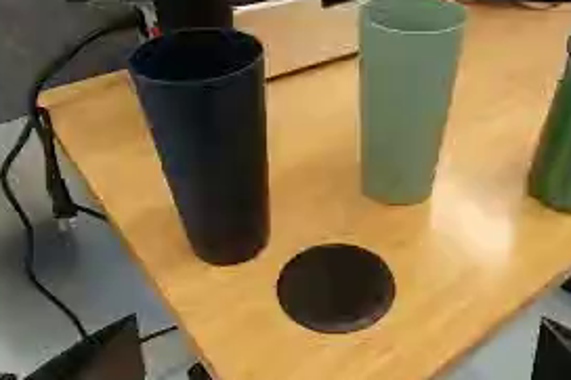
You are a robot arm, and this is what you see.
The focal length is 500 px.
What's the overall length of the dark cup at (192, 85)?

17.2 cm.

The dark cup at (192, 85) is how far from the camera?

29.4 cm.

open gripper how much for the dark cup at (192, 85)?

7.3 cm.

How far away from the viewer does the green cup at (393, 112) sit?

40.2 cm.

